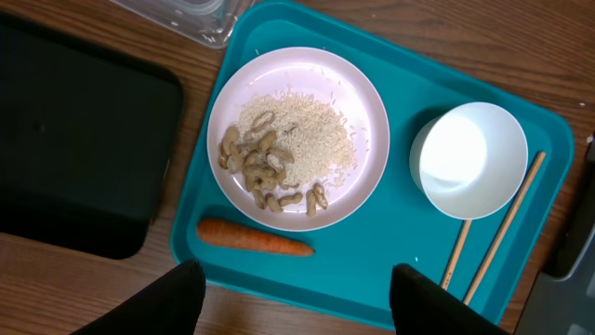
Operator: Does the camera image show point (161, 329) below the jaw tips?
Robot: Yes.
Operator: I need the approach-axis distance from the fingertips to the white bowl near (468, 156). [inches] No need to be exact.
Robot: Approx. 10 in.
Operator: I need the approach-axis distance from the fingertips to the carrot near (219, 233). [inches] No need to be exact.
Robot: Approx. 7 in.
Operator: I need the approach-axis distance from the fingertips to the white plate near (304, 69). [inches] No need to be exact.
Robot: Approx. 10 in.
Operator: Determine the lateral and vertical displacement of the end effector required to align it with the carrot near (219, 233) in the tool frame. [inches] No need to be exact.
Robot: 3 in left; 5 in down.
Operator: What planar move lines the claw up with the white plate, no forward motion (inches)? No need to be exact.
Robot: 0 in right; 1 in up.
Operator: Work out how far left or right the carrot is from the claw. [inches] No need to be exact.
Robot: 3 in left.
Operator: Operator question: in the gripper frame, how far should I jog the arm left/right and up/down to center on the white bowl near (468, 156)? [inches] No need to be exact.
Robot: 8 in right; 3 in down.
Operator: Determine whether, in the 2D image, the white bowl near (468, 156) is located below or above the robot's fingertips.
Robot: Above.
